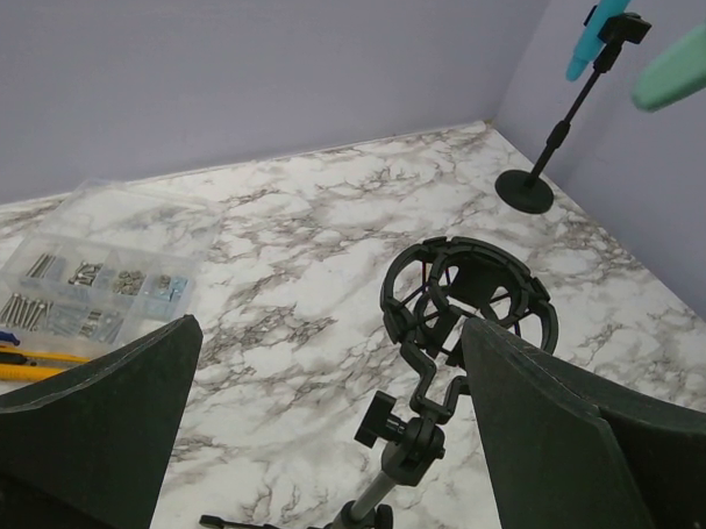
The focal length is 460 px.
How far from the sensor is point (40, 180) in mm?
615

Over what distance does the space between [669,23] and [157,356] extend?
874 millimetres

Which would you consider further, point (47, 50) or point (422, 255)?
point (47, 50)

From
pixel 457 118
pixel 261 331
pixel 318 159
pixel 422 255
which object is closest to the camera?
pixel 422 255

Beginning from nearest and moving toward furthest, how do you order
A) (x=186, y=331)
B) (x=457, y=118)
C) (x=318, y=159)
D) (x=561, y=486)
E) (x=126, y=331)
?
(x=561, y=486)
(x=186, y=331)
(x=126, y=331)
(x=318, y=159)
(x=457, y=118)

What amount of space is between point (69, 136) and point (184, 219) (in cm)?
17.5

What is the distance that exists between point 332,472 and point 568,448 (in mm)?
427

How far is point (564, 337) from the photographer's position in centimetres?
63.9

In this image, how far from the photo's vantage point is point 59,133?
0.582 meters

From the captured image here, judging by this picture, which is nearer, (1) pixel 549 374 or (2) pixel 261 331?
(1) pixel 549 374

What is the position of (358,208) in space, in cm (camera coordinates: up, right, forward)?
(8.9, 0.9, 73.4)

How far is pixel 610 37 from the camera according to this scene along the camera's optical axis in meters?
0.610

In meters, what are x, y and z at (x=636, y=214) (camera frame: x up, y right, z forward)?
(0.089, 0.505, 0.805)

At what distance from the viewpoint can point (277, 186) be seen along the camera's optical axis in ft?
2.396

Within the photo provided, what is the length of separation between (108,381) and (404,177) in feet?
2.467

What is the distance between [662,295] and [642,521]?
82.1 centimetres

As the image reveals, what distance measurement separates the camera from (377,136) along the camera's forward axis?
0.878m

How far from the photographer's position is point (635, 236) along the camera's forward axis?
816 mm

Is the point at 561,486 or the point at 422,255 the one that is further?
the point at 422,255

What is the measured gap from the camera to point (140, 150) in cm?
65.6

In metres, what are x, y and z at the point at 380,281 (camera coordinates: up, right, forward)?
(-0.025, 0.039, 0.641)

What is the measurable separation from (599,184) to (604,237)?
0.111 m

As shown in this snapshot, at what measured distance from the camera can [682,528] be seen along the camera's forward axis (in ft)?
0.185
